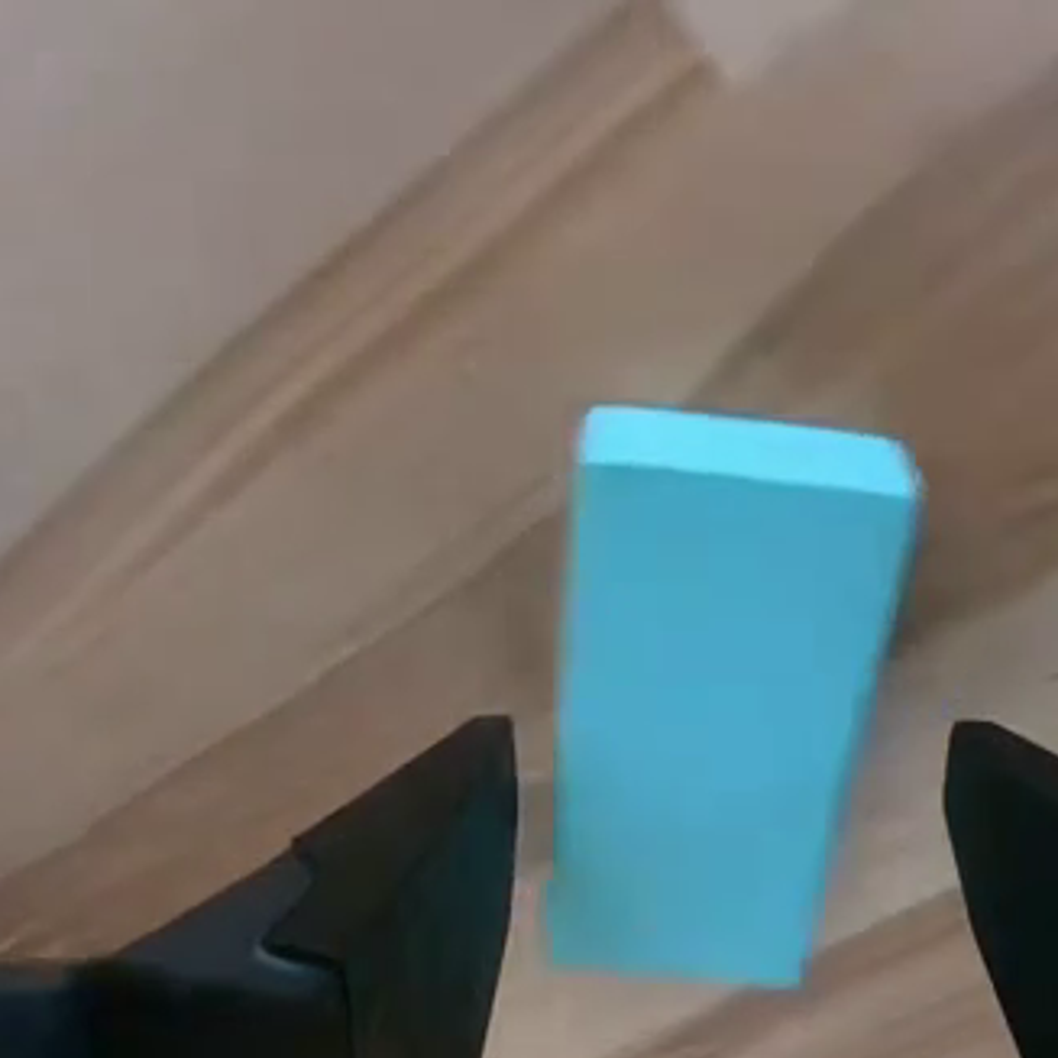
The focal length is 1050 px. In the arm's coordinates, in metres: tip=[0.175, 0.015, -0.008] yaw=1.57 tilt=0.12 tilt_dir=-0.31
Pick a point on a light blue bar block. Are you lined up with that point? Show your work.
Light blue bar block: pixel (723, 700)
Where the gripper would land: (760, 774)
Offset right in the image ≈ -0.005 m
Offset up in the image ≈ 0.012 m
Image right, in the arm's axes = (cos(yaw), sin(yaw)) = (cos(1.57), sin(1.57)) = (0.001, 1.000)
Image up, in the arm's axes = (-sin(yaw), cos(yaw)) = (-1.000, 0.001)
Move = offset right × image right + offset up × image up = -0.005 × (0.001, 1.000) + 0.012 × (-1.000, 0.001) = (-0.012, -0.005) m
New position = tip + move = (0.175, 0.015) + (-0.012, -0.005) = (0.163, 0.010) m
Distance to move = √((-0.012)² + (-0.005)²) = 0.013 m
Lined up (within 0.02 m)? 0.013 < 0.02, so yes
